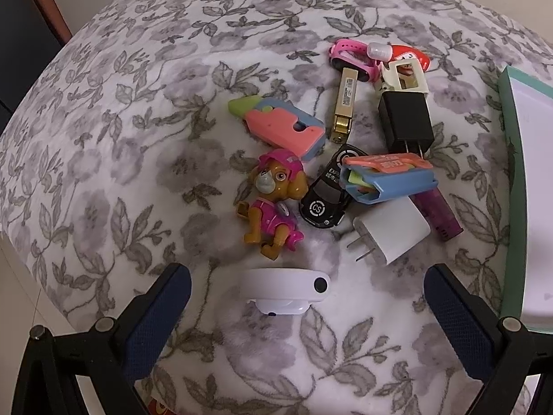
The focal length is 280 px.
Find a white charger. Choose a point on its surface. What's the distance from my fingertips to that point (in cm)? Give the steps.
Where the fingertips would meet: at (305, 258), depth ≈ 13.1 cm
White charger: at (393, 225), depth ≈ 18.8 cm
Ahead = object depth - fingertip depth = 18.8 - 13.1 = 5.7 cm
Right of the fingertips ≈ 6.2 cm
Down from the fingertips ≈ -0.7 cm
Distance = √(ahead² + right² + down²) = √(5.7² + 6.2² + (-0.7)²) = 8.5 cm
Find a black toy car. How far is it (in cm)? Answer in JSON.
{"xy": [325, 201], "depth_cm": 20.8}
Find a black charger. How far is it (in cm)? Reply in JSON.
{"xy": [405, 122], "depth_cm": 22.3}
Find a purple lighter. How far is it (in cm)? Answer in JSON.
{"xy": [430, 203], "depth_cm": 21.1}
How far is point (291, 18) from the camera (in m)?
0.336
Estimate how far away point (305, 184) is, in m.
0.207
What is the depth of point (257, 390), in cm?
16.5
